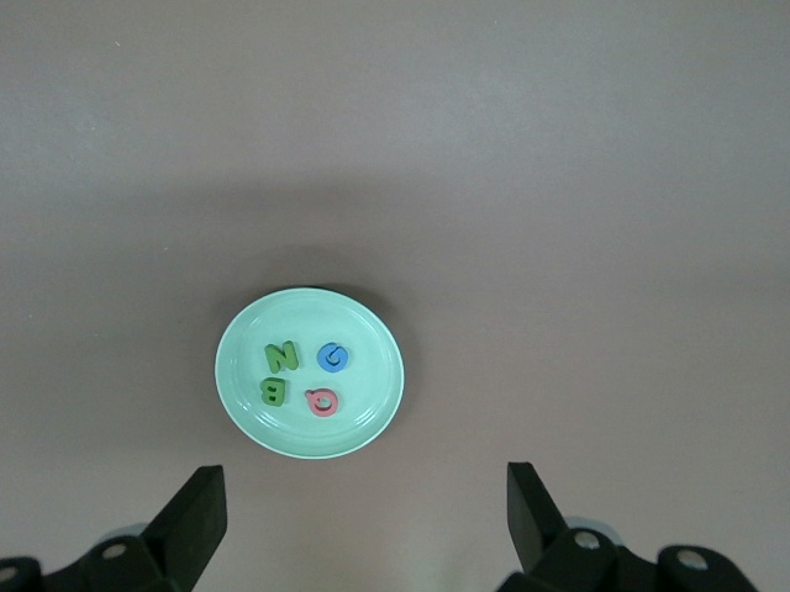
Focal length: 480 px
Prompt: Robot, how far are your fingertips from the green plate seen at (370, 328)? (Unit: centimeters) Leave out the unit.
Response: 34.4

